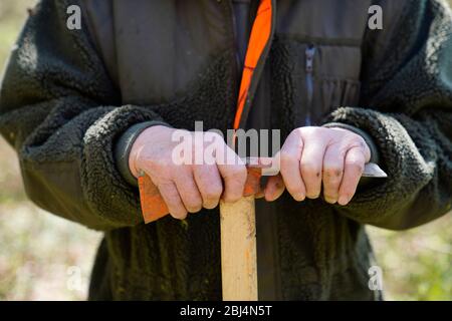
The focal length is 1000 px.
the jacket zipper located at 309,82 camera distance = 1.3 metres
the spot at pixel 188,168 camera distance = 1.1 metres
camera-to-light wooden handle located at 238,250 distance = 1.1 metres
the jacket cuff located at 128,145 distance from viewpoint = 1.2 metres
